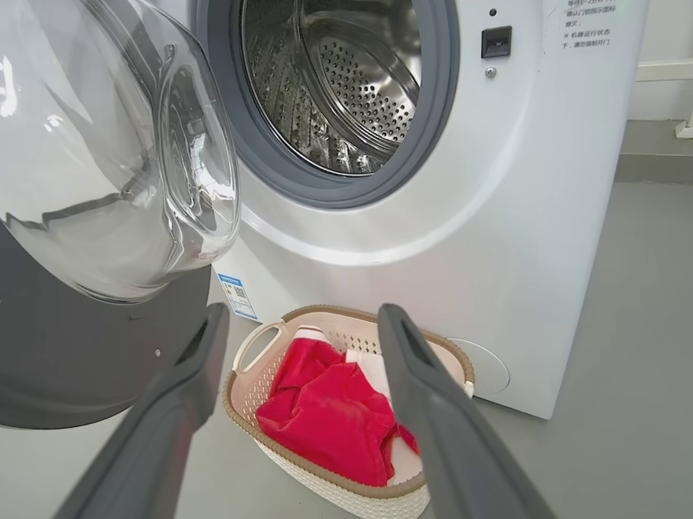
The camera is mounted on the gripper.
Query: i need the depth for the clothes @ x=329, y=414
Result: 17.7 inches
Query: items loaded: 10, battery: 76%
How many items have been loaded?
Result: 10 items have been loaded.
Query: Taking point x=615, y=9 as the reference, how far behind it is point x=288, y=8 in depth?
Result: 14.3 inches
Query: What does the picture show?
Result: A two-fingered gripper is over a basket of red and white fabric in front of an open front-loading washing machine.
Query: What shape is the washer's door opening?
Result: Round
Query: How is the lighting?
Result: Bright and fairly even
